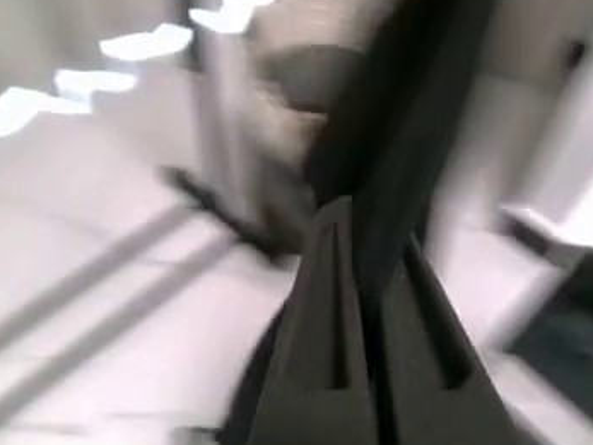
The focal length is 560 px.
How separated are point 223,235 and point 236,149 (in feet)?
0.965

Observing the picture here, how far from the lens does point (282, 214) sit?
1178 millimetres

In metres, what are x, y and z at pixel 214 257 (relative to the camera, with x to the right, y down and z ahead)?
(-0.187, 0.082, 1.286)

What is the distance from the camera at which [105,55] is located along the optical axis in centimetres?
166.6

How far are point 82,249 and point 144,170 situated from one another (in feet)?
0.901

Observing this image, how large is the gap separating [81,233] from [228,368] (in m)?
0.505

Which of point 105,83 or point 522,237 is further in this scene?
point 105,83

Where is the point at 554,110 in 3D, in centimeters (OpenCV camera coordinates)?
(76.3, -33.0, 162.2)

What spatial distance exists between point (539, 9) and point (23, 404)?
5.342ft

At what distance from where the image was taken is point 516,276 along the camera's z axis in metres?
1.282

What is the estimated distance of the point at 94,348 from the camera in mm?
1136

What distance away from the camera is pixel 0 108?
1533 millimetres

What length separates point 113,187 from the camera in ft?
4.659

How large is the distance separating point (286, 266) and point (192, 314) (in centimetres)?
23.5

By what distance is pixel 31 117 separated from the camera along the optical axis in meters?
1.569

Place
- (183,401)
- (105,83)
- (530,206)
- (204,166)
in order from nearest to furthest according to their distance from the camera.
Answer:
(183,401)
(530,206)
(204,166)
(105,83)

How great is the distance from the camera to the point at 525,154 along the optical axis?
1.510 m

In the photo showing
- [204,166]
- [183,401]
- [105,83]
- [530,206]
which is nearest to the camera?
[183,401]

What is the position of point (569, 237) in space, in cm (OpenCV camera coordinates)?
(64.2, 3.5, 128.4)

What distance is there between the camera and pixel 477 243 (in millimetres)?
1325

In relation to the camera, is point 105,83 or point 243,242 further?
point 105,83

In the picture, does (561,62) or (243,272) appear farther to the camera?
(561,62)

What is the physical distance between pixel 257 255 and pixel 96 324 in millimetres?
377
